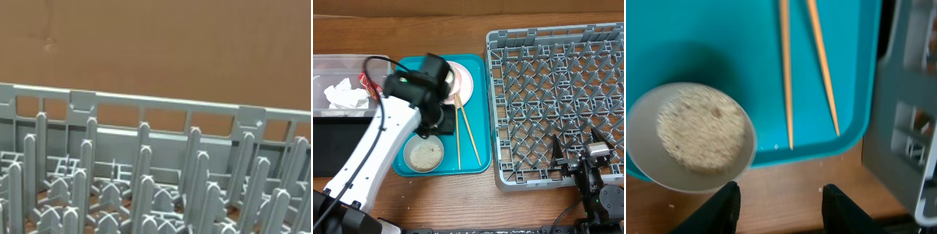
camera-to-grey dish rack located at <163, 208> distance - 45 cm
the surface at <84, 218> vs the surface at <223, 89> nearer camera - the surface at <84, 218>
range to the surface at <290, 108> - 61 cm
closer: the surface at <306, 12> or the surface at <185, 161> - the surface at <185, 161>
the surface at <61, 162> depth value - 48 cm
